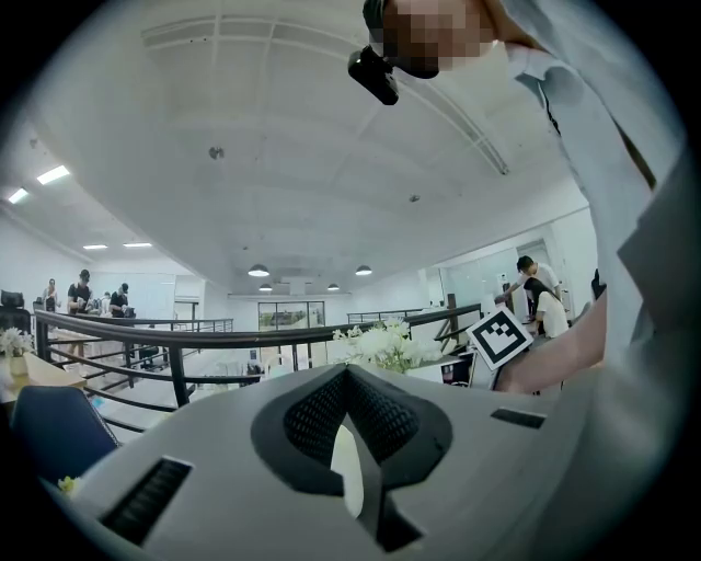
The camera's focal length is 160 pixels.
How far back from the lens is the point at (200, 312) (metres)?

3.850 m

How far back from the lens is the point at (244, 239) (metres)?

4.407 m

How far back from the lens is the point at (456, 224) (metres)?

3.673 m

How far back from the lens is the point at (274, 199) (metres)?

3.286 m

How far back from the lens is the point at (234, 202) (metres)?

3.030 m

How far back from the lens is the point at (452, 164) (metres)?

2.562 m

